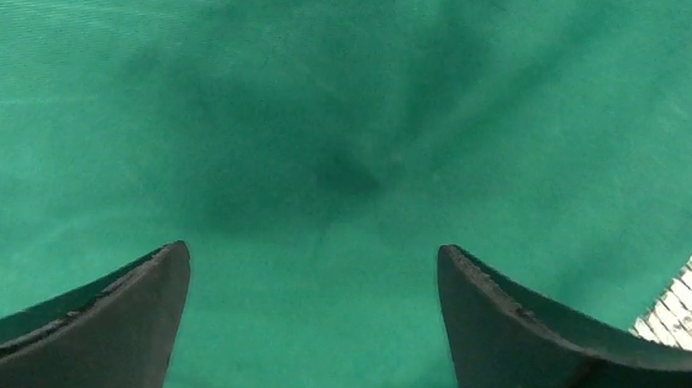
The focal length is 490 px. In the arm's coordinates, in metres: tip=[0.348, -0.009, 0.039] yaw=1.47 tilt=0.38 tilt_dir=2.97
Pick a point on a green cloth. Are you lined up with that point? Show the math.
Green cloth: at (321, 90)
Spot straight below the gripper: (315, 216)
Gap right in the picture: about 0.004 m
Gap up in the picture: about 0.045 m
Picture right, in the arm's axes = (cos(yaw), sin(yaw)) = (cos(1.47), sin(1.47)) = (0.101, 0.995)
Picture up, in the arm's axes = (-sin(yaw), cos(yaw)) = (-0.995, 0.101)
Move = gap right * picture right + gap up * picture up = 0.004 * (0.101, 0.995) + 0.045 * (-0.995, 0.101) = (-0.044, 0.009) m
Target = tip + move = (0.348, -0.009) + (-0.044, 0.009) = (0.304, 0.000) m
Length of the move = sqrt((-0.044)^2 + 0.009^2) = 0.045 m
Lined up (within 0.02 m)? 0.045 >= 0.02, so no
